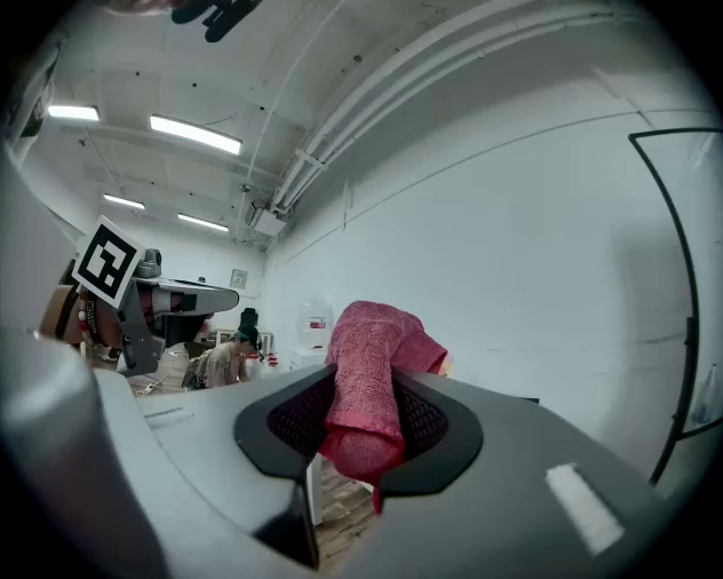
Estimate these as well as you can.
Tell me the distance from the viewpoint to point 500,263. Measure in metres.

~0.65 metres

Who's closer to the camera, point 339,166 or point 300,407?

point 300,407

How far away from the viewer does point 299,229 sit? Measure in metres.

~2.89 metres

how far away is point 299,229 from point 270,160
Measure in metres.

~1.30 metres

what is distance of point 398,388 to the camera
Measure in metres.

~0.09 metres

